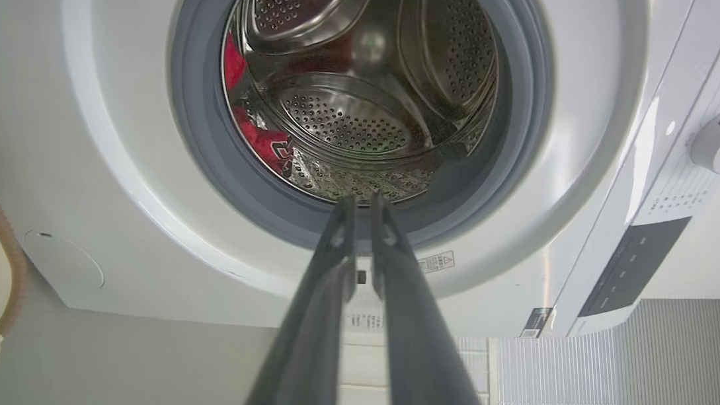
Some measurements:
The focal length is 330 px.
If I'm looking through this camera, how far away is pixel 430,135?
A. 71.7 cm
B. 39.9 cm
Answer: A
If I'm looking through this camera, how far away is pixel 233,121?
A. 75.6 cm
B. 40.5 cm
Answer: B
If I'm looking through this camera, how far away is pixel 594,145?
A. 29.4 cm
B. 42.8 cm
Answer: A
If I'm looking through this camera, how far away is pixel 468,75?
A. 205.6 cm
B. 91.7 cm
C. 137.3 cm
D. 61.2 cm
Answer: D
